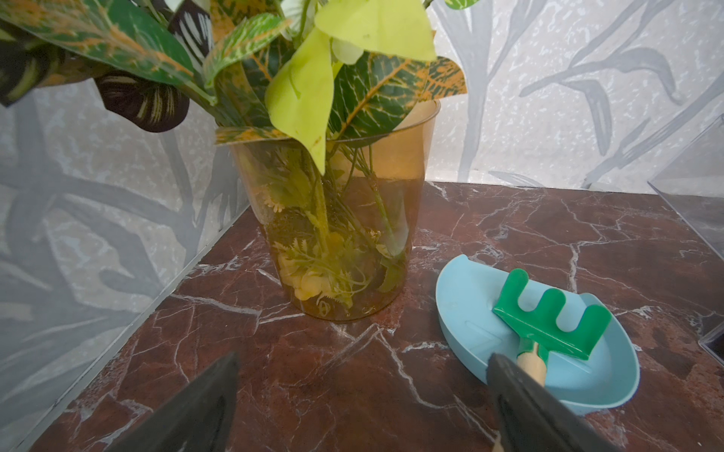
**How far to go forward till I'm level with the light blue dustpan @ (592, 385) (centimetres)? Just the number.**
5.5

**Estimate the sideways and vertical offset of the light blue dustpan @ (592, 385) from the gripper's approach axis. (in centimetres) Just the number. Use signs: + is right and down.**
+17.2, +9.7

